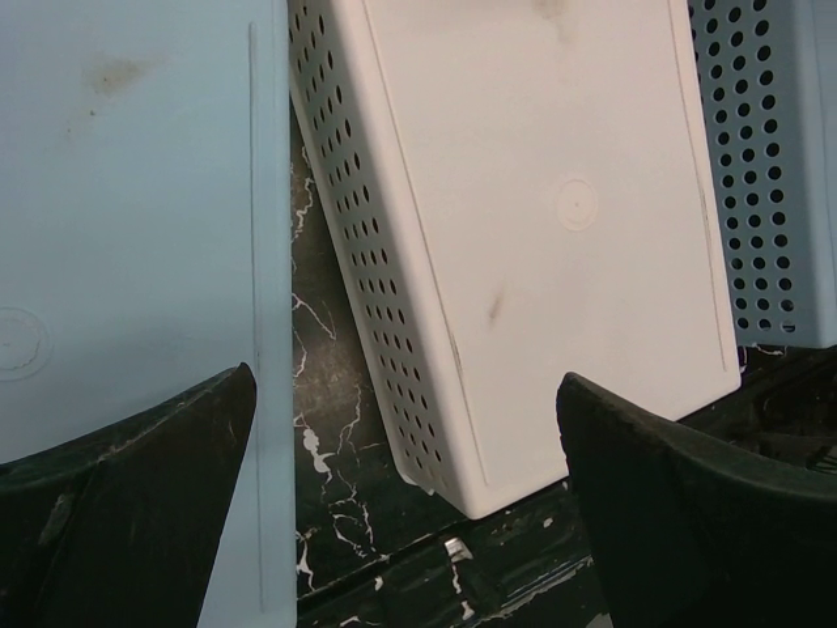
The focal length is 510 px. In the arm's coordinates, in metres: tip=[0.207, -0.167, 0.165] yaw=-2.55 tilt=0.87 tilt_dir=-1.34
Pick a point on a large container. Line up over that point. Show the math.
Large container: pixel (510, 157)
Spot straight below the gripper: (304, 331)
Error right in the picture ~ 0.078 m
Error up in the picture ~ 0.086 m
Picture right, in the arm's axes = (cos(yaw), sin(yaw)) = (cos(-2.55), sin(-2.55)) = (-0.830, -0.558)
Picture up, in the arm's axes = (-sin(yaw), cos(yaw)) = (0.558, -0.830)
Move = error right * picture right + error up * picture up = 0.078 * (-0.830, -0.558) + 0.086 * (0.558, -0.830) = (-0.017, -0.115) m
Target = tip + move = (0.207, -0.167) + (-0.017, -0.115) = (0.190, -0.282) m
Length of the move = sqrt((-0.017)**2 + (-0.115)**2) = 0.116 m
Already lined up (within 0.02 m)? 0.116 >= 0.02, so no
